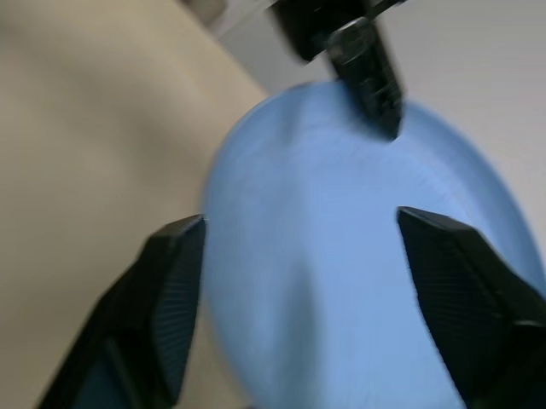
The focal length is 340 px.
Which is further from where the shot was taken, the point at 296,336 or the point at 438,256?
the point at 296,336

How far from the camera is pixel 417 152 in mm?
209

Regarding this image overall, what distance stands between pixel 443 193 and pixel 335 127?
0.272 ft

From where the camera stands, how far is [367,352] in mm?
143

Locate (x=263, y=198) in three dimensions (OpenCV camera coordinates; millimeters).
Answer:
(-3, -3, 157)

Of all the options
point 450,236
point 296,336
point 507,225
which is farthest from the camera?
point 507,225

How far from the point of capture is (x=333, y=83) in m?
0.185

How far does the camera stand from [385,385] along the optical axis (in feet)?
0.456

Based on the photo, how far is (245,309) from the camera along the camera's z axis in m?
0.130

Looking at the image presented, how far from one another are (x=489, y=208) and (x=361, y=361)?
136 mm

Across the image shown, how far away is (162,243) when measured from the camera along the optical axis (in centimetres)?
7.5

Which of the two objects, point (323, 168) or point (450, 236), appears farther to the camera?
point (323, 168)

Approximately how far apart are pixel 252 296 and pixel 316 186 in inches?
2.67

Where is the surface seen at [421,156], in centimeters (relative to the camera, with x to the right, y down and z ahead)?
(9.5, -3.0, 21.0)

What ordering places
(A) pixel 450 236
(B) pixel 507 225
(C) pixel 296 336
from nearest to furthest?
(A) pixel 450 236 < (C) pixel 296 336 < (B) pixel 507 225

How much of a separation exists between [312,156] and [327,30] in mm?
64

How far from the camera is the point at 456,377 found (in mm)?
72

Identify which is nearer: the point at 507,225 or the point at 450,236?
the point at 450,236

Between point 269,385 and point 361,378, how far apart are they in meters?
0.042

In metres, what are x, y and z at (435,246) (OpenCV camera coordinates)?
(0.040, 0.010, 0.081)

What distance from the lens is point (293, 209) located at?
163 mm

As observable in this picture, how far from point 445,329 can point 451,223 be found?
0.99 inches

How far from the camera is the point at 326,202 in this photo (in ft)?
0.569
